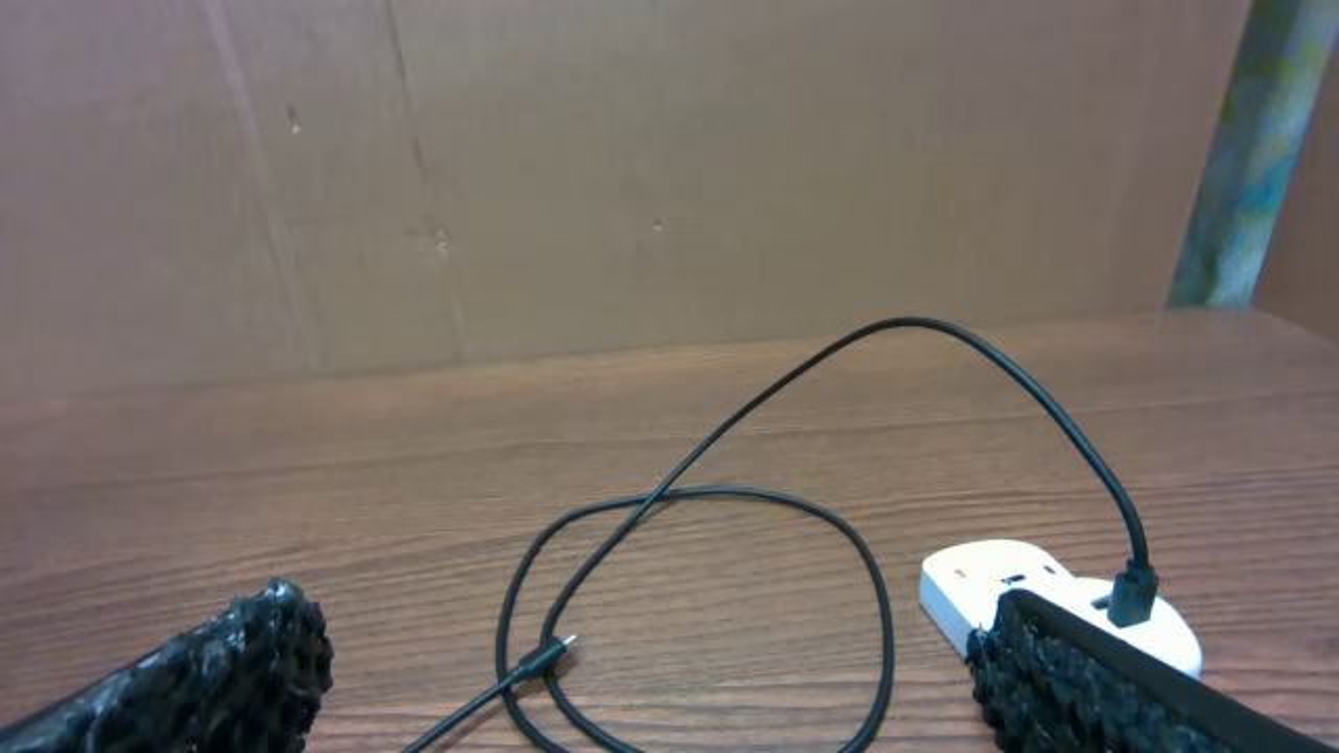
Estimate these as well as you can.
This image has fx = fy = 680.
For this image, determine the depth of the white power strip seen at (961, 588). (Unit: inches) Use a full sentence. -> The white power strip seen at (961, 588) appears at a camera distance of 11.8 in.
